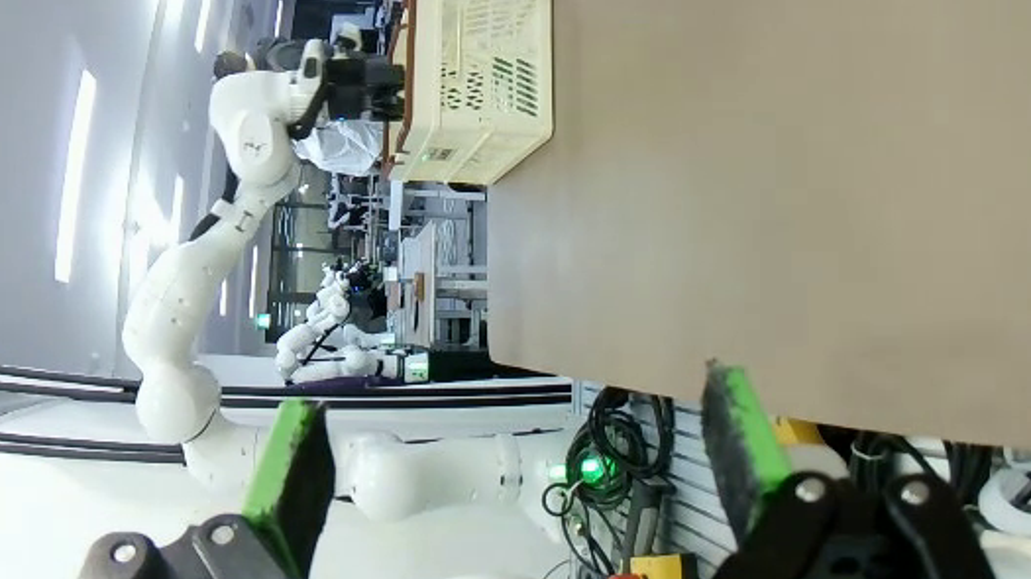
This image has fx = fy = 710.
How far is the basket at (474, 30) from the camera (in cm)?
97.6
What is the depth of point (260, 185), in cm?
100.9
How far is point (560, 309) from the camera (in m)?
0.906
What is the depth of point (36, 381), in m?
1.534
